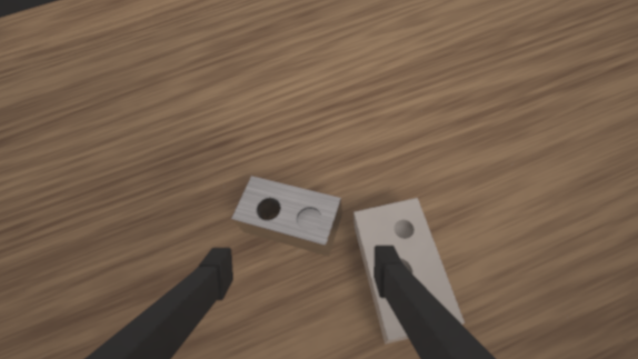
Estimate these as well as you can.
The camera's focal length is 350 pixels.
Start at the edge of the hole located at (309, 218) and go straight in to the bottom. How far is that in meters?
0.004
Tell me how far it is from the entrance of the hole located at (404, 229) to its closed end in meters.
0.010
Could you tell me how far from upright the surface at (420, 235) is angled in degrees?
89
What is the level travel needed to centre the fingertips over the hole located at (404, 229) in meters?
0.073
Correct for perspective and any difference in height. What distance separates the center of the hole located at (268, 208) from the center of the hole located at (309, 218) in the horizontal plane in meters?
0.032
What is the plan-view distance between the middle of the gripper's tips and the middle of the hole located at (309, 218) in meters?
0.054
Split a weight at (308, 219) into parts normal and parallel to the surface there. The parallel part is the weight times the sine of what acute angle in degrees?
0
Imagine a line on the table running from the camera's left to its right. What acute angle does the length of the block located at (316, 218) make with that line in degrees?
18
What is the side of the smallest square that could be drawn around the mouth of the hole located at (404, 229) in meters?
0.014
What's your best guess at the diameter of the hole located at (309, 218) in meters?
0.019
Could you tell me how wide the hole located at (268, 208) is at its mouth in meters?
0.019
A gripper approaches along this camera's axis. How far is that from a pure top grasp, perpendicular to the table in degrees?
29
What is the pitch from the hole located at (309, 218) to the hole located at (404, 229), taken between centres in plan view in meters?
0.069
